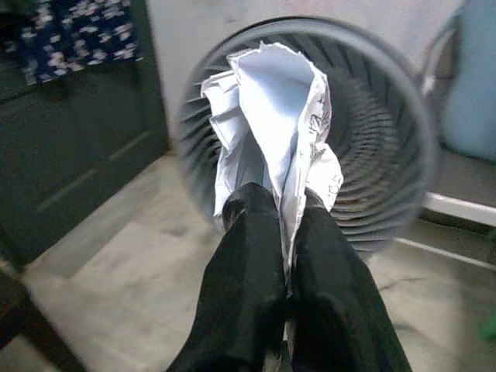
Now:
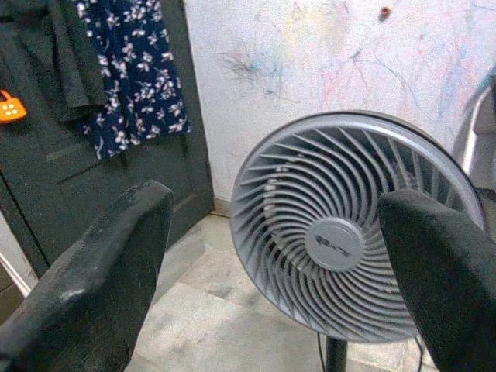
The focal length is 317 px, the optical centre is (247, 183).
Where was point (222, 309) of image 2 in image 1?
[177, 247]
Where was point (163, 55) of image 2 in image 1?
out of view
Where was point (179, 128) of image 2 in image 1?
[127, 55]
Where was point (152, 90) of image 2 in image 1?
[92, 5]
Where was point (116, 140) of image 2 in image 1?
[50, 63]
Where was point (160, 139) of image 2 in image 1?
[106, 67]
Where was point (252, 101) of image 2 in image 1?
[211, 30]
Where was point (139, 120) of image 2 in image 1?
[80, 42]
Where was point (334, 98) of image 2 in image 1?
hidden
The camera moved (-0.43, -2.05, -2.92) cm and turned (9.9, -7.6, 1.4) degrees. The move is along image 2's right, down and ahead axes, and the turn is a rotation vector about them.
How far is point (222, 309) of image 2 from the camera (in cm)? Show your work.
Same point in image 1: (177, 247)
Lens distortion: small
Corrected for the turn = (177, 247) rotated by (-9.9, 7.6, -1.4) degrees = (220, 306)
Disparity in y = 306 - 309 = -3 px, too small to triangulate
Depth: about 102.3 cm
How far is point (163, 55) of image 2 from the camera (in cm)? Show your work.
Same point in image 1: out of view, so can't triangulate
Depth: about 103.5 cm
